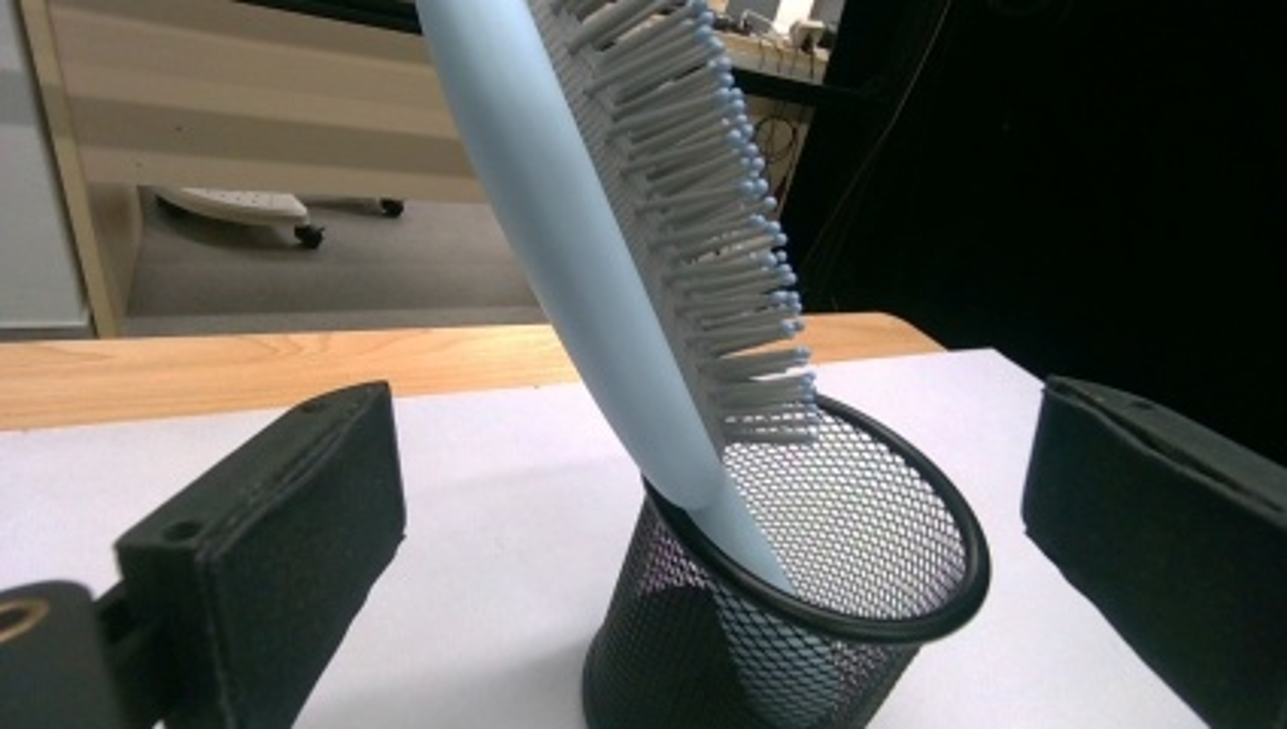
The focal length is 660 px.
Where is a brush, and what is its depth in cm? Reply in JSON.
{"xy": [596, 101], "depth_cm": 9.3}
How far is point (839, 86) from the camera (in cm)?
126.5
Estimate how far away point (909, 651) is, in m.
0.14
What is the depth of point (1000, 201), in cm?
135.1
